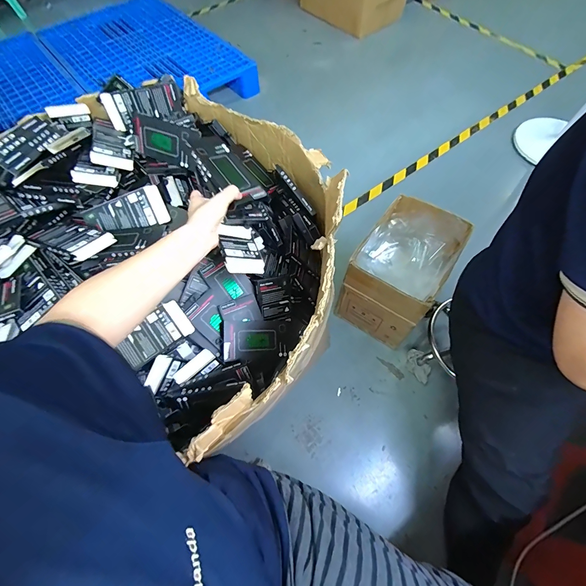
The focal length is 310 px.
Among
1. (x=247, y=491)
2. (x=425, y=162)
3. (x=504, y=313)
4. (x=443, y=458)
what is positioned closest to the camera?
(x=247, y=491)

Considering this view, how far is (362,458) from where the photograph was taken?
913 mm

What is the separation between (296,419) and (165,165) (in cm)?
77.2

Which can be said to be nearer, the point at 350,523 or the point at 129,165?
the point at 350,523

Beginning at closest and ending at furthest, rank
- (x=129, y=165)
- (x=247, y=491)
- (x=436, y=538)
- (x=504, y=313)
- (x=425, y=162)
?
(x=247, y=491)
(x=504, y=313)
(x=129, y=165)
(x=436, y=538)
(x=425, y=162)

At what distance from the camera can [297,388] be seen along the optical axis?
992 mm

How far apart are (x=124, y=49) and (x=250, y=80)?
2.643ft

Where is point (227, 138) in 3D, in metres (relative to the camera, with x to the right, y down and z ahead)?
(-0.147, -0.344, 0.698)

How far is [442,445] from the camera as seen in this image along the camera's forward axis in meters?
0.91

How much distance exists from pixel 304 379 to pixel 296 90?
4.883 ft

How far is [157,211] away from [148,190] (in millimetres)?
43

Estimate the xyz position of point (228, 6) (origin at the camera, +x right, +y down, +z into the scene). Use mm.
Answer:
(-438, -1933, 2124)

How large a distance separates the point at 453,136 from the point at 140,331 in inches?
63.19

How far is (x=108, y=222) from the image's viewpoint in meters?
0.60

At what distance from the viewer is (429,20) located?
190.4 cm

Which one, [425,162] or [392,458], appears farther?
[425,162]

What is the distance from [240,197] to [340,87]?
1.48 meters

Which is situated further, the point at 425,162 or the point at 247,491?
the point at 425,162

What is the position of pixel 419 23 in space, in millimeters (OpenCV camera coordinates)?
(757, -1604, 1887)

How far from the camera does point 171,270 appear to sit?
43.9 centimetres

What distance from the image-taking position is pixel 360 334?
42.30 inches

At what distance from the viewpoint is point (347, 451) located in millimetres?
915

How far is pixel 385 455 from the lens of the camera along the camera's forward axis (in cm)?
92.0
